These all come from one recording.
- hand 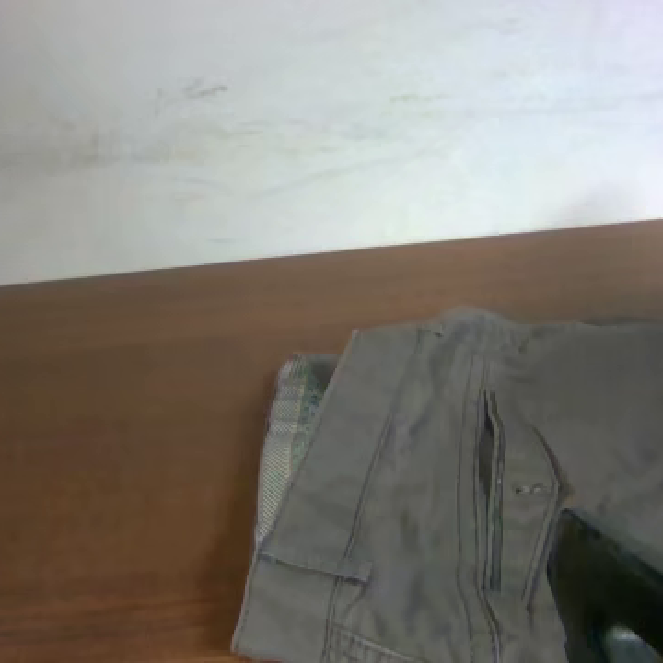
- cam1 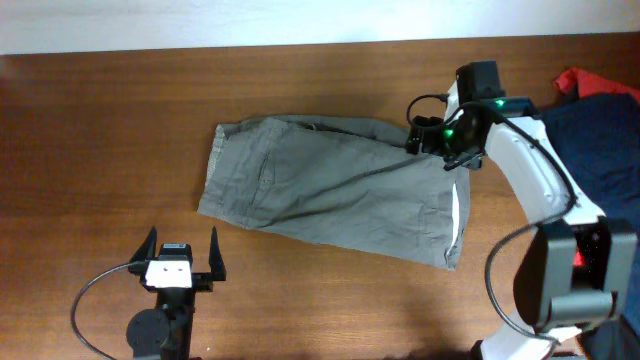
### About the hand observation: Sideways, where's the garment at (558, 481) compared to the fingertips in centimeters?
16.2 centimeters right

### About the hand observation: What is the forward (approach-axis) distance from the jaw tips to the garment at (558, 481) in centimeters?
Approximately 18.8 centimeters

